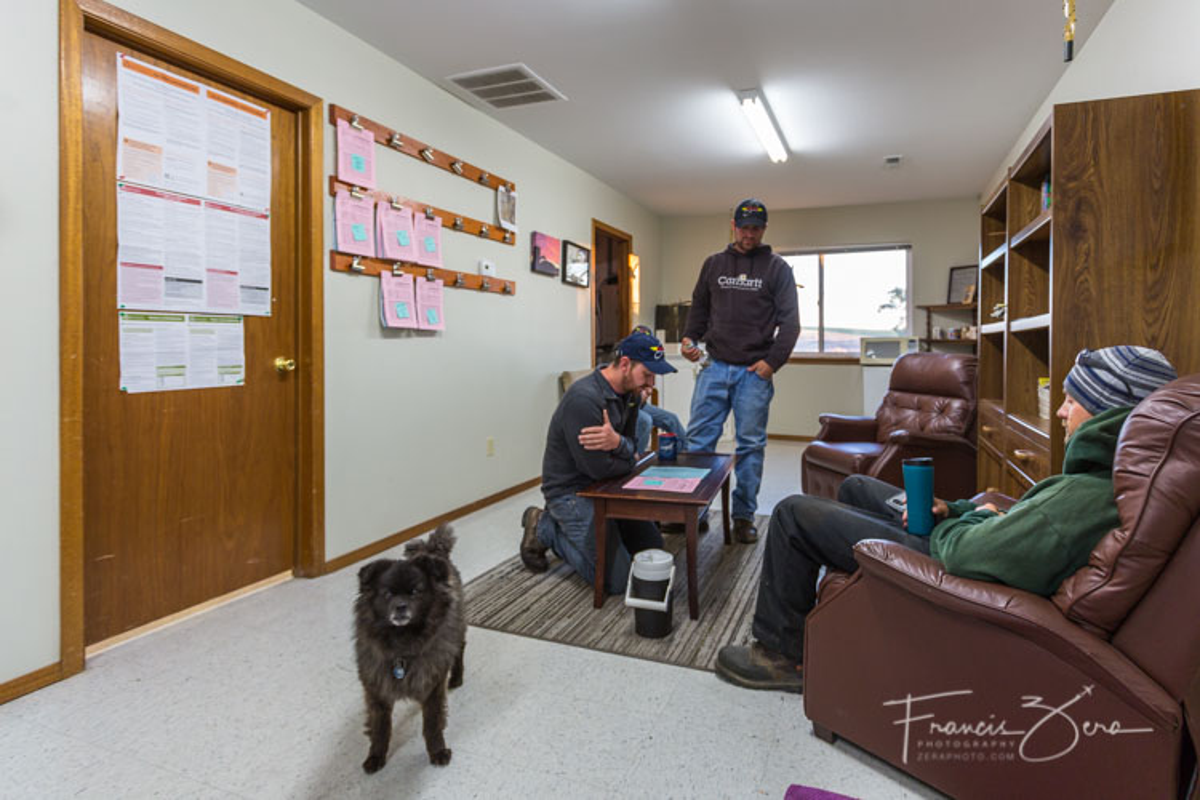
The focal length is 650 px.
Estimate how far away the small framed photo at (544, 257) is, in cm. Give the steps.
Endpoints: (545, 233), (545, 276)
Real size ≈ 30.2 cm
Size in pixels = 276 - 233 = 43 px
Distance from the camera = focal length × real size / size in pixels = 650 × 30.2 / 43 = 456.5 cm
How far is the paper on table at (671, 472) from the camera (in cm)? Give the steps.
Endpoints: (641, 472), (708, 472)
Real size ≈ 26.6 cm
Size in pixels = 708 - 641 = 67 px
Distance from the camera = focal length × real size / size in pixels = 650 × 26.6 / 67 = 258.1 cm
